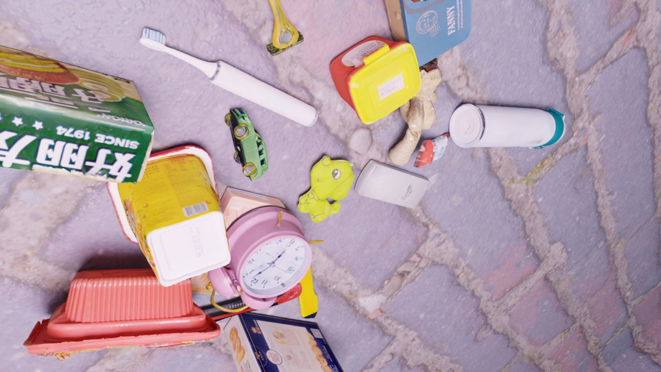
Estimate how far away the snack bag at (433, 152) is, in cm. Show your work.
Edge pixels: (413, 166), (448, 133)
Physical span parallel to the image plane ≈ 7.3 cm
Apparent span = √((448 − 413)² + (166 − 133)²) = 48 px
Focal length ≈ 470 px
Depth = focal length × physical span / apparent span = 470 × 7.3 / 48 = 71.5 cm
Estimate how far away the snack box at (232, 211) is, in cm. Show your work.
Edge pixels: (273, 197), (192, 291)
Physical span parallel to the image plane ≈ 16.9 cm
Apparent span = √((273 − 192)² + (291 − 197)²) = 124 px
Depth = focal length × physical span / apparent span = 470 × 16.9 / 124 = 64.1 cm
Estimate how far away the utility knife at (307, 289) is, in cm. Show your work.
Edge pixels: (307, 272), (314, 317)
Physical span parallel to the image plane ≈ 7.2 cm
Apparent span = √((314 − 307)² + (317 − 272)²) = 46 px
Depth = focal length × physical span / apparent span = 470 × 7.2 / 46 = 73.6 cm
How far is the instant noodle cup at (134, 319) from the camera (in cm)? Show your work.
Edge pixels: (23, 344), (215, 322)
Physical span parallel to the image plane ≈ 21.8 cm
Apparent span = √((215 − 23)² + (344 − 322)²) = 193 px
Depth = focal length × physical span / apparent span = 470 × 21.8 / 193 = 53.1 cm
